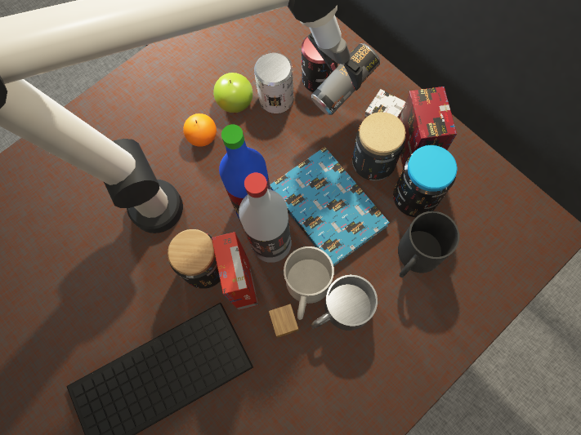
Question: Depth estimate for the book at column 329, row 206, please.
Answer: 93.2 centimeters

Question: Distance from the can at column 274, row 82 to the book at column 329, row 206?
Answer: 25.5 centimeters

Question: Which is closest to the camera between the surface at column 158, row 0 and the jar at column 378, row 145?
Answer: the surface at column 158, row 0

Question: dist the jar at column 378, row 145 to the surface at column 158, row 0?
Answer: 45.4 centimeters

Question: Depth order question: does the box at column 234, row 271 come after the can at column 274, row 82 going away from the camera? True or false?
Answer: false

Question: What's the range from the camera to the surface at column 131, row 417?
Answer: 83.2 centimeters

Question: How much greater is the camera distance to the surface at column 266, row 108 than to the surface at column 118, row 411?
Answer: 17.6 centimeters

